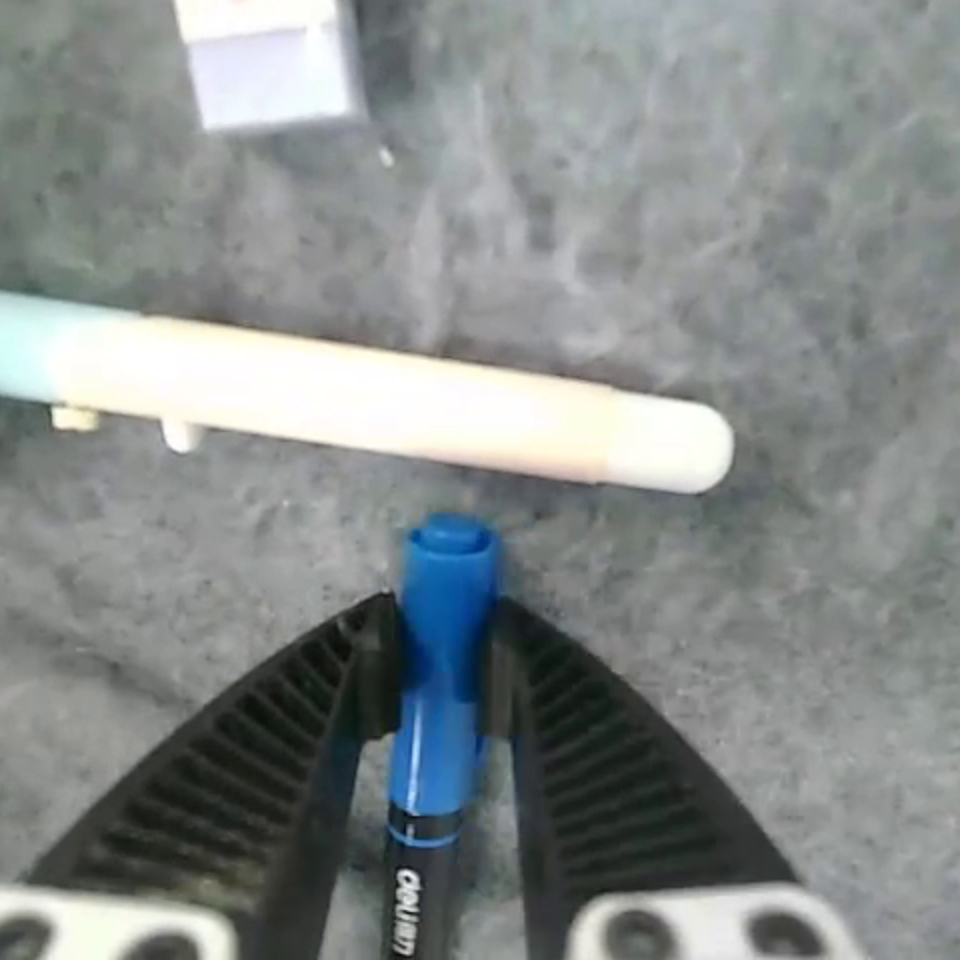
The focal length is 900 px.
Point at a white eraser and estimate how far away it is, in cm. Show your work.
Position in the image: (269, 51)
Edge pixels: (189, 66), (357, 58)
Size in the image = sqrt((357 - 189)^2 + (66 - 58)^2) = 168 px
Actual size: about 1.8 cm
Distance from the camera = focal length * actual size / size in the image = 900 * 1.8 / 168 = 9.6 cm
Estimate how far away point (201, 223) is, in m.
0.111
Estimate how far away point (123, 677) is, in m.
0.132
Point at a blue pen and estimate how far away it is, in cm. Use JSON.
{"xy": [443, 601], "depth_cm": 11.8}
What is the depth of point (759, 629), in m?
0.127
